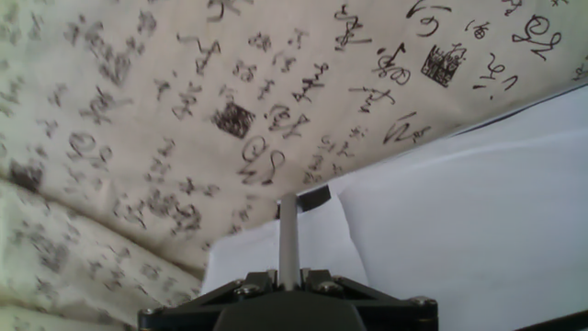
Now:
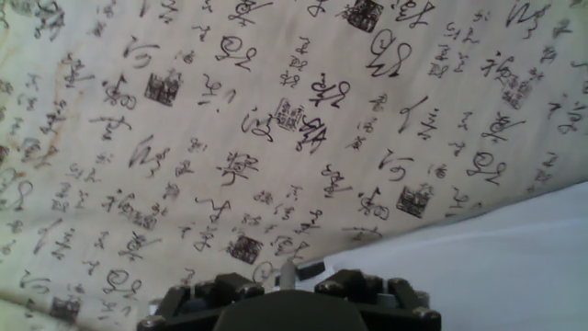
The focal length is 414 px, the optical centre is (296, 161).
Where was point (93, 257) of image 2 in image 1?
[48, 116]
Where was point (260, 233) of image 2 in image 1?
[253, 98]
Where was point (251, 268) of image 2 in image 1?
[241, 143]
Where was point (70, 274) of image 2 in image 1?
[25, 134]
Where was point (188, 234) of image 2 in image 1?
[166, 96]
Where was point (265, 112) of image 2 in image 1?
out of view
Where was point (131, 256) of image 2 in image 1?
[97, 118]
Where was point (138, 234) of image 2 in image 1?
[103, 92]
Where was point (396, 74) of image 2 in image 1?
out of view
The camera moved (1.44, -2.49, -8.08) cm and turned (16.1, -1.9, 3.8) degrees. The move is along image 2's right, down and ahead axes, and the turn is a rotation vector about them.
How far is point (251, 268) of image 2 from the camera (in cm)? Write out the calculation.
Same point in image 1: (241, 143)
Lens distortion: small
Without the rotation = (241, 143) rotated by (-16.1, 1.9, -3.8) degrees = (256, 264)
Parallax in x = 256 − 251 = 5 px, too small to triangulate
Depth ≈ 49.2 cm
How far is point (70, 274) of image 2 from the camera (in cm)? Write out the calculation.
Same point in image 1: (25, 134)
Lens distortion: small
Without the rotation = (25, 134) rotated by (-16.1, 1.9, -3.8) degrees = (40, 269)
Parallax in x = 40 − 70 = -30 px
Pixels from centre = 40 − 296 = -256 px
Depth = (focal length × move right − pixels from centre × move ahead) ÷ parallax = (414 × 1.44 − (-256) × (-8.08)) ÷ (-30) = (596.16 − 2068.48) ÷ (-30) = -1472.32 ÷ (-30) = 49.1 cm
